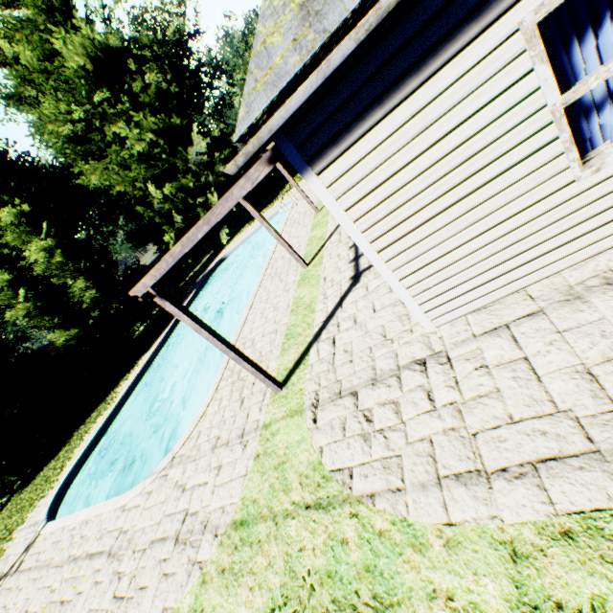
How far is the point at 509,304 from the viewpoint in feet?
12.6

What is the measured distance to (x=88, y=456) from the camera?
1361cm

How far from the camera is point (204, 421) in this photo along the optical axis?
7434 mm

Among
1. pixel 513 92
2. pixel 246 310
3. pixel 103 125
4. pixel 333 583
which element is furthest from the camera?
pixel 103 125

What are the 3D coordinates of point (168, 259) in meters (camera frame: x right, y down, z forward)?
(-2.04, -0.70, 4.52)

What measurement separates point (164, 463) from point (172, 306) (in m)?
4.58

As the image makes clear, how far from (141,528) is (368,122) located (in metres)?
8.04

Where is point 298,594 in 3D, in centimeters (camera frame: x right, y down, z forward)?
(-8, 300, 319)

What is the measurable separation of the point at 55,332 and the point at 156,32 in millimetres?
23507

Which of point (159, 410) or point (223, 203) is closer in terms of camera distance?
point (223, 203)

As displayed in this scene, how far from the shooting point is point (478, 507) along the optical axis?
2.68m

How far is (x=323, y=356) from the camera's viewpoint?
19.2ft

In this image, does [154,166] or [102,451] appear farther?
[154,166]

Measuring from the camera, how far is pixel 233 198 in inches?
152

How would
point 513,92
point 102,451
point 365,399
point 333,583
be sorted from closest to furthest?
1. point 513,92
2. point 333,583
3. point 365,399
4. point 102,451

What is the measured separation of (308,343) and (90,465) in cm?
1336

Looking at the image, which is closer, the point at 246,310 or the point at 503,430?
the point at 503,430

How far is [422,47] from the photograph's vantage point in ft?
8.48

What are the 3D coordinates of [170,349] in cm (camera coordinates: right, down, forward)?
(-856, 269, 1936)

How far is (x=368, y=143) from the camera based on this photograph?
306 cm

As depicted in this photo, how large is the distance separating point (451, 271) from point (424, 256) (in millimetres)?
417

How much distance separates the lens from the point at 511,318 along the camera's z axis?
3686 mm

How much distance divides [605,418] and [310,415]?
3533mm
